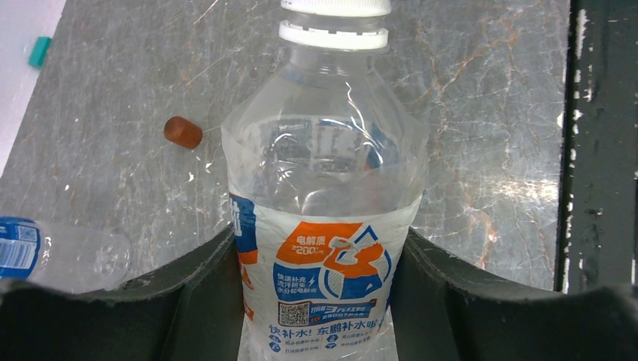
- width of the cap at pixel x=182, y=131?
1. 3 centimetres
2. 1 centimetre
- 1. 3 centimetres
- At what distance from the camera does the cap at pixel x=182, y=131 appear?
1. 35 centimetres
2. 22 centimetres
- 1. 35 centimetres
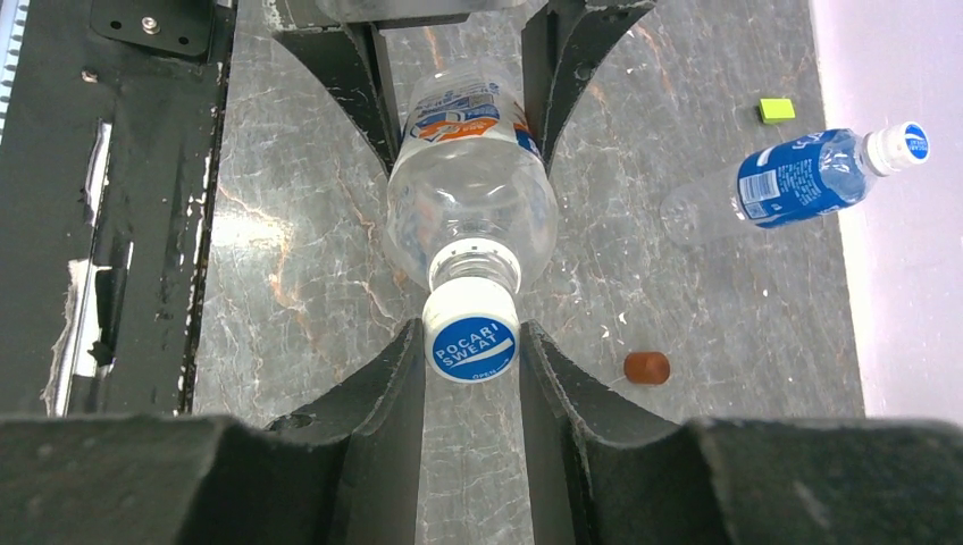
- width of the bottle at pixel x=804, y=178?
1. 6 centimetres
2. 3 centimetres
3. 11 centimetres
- 1. 6 centimetres
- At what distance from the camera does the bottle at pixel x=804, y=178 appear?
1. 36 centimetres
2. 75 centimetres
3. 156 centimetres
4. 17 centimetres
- 1. 36 centimetres
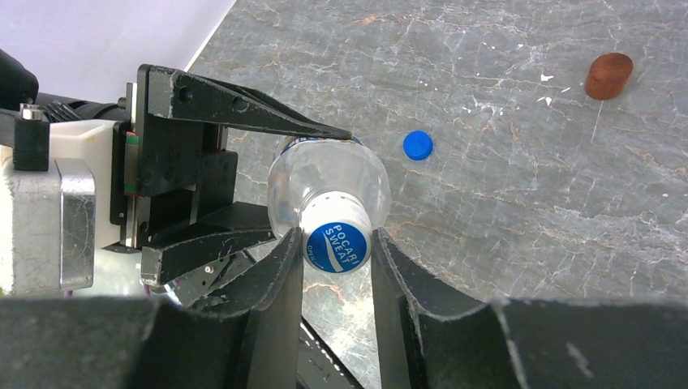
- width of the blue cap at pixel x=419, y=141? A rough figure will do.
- 3 centimetres
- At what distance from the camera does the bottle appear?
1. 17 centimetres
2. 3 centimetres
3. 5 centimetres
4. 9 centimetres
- 1. 17 centimetres
